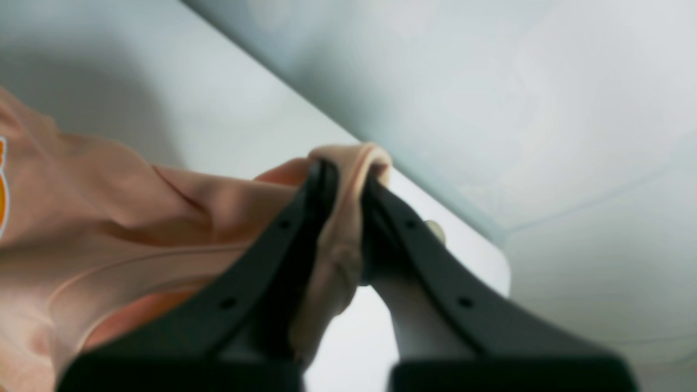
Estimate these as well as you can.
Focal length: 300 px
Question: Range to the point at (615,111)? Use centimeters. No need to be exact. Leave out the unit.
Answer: 44

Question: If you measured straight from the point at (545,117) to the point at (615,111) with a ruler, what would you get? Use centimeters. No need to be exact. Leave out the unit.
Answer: 9

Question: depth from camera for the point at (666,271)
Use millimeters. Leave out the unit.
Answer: 633

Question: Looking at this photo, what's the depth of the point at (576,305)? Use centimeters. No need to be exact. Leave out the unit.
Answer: 85

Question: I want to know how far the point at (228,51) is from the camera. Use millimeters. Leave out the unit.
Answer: 479

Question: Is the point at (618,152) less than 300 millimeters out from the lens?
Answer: no

